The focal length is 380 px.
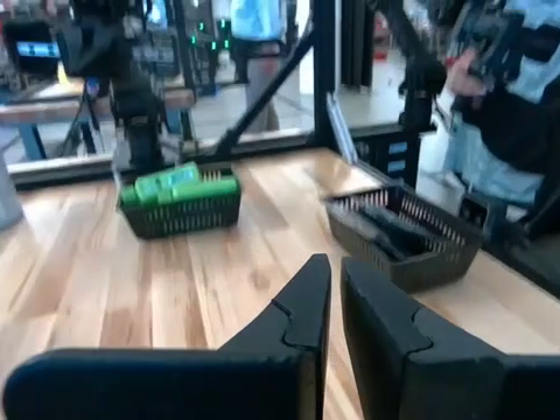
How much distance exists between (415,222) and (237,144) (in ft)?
1.547

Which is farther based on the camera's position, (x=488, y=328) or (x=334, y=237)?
(x=334, y=237)

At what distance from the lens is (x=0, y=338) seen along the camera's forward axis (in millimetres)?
353

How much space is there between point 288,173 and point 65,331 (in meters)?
0.441

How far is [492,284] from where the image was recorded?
364mm

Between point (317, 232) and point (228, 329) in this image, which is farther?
point (317, 232)

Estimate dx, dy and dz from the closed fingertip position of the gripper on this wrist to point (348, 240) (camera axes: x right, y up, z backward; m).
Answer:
(0.059, -0.014, -0.300)

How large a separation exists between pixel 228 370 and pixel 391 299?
0.049m

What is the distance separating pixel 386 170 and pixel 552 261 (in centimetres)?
37.8

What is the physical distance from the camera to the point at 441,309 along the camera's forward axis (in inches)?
13.31

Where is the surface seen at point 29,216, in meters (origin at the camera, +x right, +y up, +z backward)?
(-0.380, -0.010, -0.590)

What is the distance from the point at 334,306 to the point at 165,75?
354 mm

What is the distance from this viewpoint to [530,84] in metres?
0.693

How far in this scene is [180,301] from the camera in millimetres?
382

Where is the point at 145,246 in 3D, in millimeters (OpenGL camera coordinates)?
(-170, -47, -486)

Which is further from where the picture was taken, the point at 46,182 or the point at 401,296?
the point at 46,182

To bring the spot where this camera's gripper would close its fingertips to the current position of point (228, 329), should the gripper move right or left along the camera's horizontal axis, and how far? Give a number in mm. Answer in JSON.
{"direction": "left", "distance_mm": 62}

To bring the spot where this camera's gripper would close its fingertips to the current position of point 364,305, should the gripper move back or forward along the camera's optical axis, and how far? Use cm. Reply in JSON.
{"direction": "back", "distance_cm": 3.3}

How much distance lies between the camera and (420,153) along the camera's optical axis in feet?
2.910

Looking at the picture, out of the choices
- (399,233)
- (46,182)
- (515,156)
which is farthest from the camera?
(515,156)

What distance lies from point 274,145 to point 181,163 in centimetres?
19.7

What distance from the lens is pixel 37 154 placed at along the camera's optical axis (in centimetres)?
171.3

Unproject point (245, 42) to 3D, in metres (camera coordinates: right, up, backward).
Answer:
(-0.178, 0.878, -1.995)

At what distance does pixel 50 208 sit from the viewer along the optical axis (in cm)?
61.4

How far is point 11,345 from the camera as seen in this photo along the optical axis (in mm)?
344

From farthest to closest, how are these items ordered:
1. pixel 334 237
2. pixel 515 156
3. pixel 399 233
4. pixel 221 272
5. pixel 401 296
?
pixel 515 156, pixel 334 237, pixel 221 272, pixel 399 233, pixel 401 296

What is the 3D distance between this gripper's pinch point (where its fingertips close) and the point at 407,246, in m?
0.273
